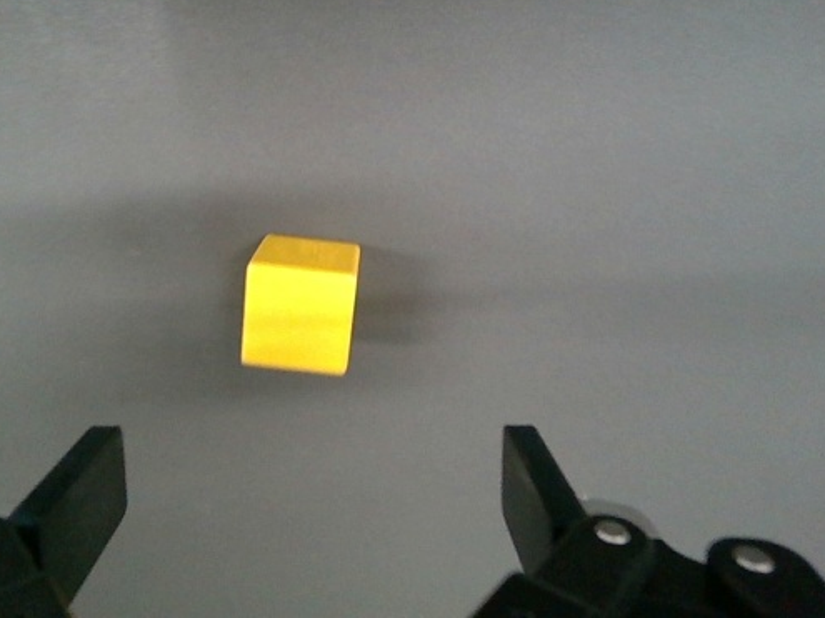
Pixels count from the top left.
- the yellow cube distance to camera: 11.0 inches
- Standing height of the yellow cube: 2.2 inches
